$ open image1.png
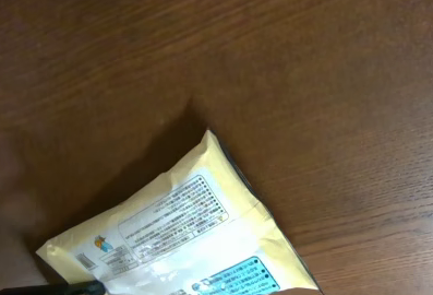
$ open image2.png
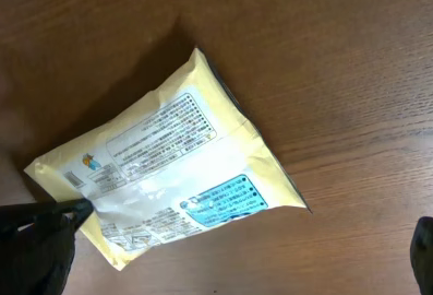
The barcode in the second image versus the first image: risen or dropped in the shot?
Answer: Risen.
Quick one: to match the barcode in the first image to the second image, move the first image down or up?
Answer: Up.
